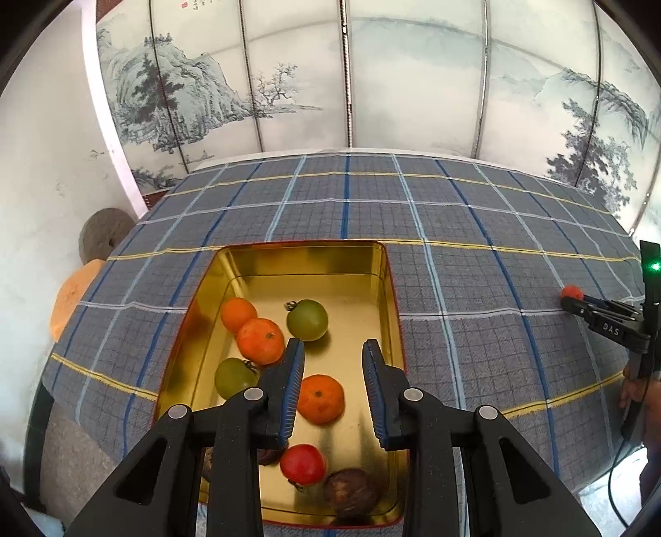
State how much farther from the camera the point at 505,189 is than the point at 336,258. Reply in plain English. Roughly 16.2 cm farther from the camera.
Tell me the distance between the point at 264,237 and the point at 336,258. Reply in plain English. Roughly 13.0 cm.
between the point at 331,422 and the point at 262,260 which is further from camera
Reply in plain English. The more distant is the point at 262,260.
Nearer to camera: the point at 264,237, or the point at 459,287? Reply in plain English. The point at 459,287, I think.
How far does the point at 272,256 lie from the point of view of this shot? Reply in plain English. I'd say 26.3 cm.
